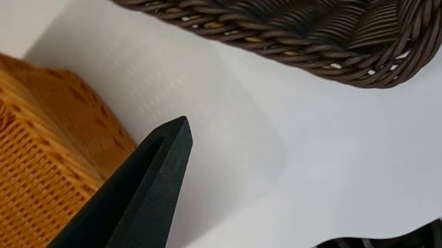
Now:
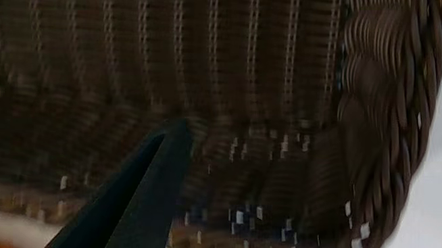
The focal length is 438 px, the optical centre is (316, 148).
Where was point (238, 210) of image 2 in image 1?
[294, 30]
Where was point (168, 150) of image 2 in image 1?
on the gripper
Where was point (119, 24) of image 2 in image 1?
out of view
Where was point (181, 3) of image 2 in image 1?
out of view
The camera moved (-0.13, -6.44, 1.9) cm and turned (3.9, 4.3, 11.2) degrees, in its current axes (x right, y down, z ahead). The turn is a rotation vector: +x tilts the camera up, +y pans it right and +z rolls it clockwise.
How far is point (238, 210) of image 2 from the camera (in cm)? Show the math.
Match in image 1: (294, 30)
Lens distortion: small
Corrected for the turn = (294, 30) rotated by (-3.9, -4.3, -11.2) degrees = (242, 70)
Shift in y = 70 − 210 = -140 px
Pixels from centre = 70 − 148 = -78 px
Depth = (focal length × move down − pixels from centre × move ahead) ÷ shift = (438 × (-6.44) − (-78) × 1.9) ÷ (-140) = (-2820.72 − (-148.2)) ÷ (-140) = -2672.52 ÷ (-140) = 19.1 cm
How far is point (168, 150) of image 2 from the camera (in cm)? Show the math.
Match in image 1: it moves with the camera, so can't triangulate
Estimated depth ≈ 10.7 cm
